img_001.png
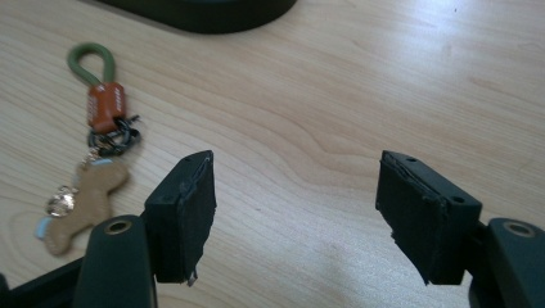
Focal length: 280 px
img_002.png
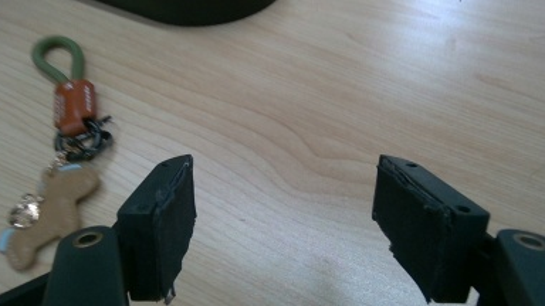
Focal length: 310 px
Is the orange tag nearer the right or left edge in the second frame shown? Left
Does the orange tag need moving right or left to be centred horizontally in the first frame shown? Right
